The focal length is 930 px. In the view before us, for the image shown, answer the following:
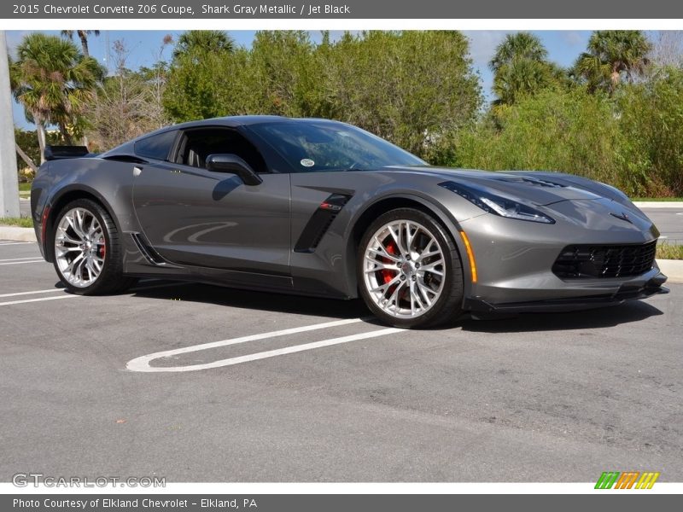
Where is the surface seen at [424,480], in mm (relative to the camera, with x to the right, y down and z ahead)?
(289, 782, 3229)

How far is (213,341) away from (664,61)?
34128 mm

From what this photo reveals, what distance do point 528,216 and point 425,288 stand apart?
79cm

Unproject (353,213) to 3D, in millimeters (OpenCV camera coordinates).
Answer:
(76, -278, 6102)

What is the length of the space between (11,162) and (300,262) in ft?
42.4

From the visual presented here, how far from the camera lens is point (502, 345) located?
17.9 ft

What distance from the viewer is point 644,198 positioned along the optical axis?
24.2m

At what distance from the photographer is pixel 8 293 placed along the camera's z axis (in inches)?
323

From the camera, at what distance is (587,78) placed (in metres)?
47.6

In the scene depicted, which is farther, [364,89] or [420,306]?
[364,89]

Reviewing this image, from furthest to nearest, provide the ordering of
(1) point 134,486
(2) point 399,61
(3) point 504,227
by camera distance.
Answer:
(2) point 399,61, (3) point 504,227, (1) point 134,486

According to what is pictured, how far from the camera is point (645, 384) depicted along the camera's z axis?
4.49 meters

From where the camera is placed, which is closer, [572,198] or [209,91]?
[572,198]

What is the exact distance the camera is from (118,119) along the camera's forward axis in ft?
137

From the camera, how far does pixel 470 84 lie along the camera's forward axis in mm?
37625

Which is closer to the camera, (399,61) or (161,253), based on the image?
(161,253)

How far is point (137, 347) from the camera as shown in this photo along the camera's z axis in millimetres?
5645

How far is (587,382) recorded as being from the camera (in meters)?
4.54

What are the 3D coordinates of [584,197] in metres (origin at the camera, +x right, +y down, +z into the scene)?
(1.59, -0.38, 6.08)

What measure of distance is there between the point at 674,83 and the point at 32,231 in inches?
695

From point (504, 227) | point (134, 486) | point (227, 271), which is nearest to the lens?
point (134, 486)

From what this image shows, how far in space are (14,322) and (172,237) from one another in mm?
1298

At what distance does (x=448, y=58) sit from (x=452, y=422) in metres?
34.4
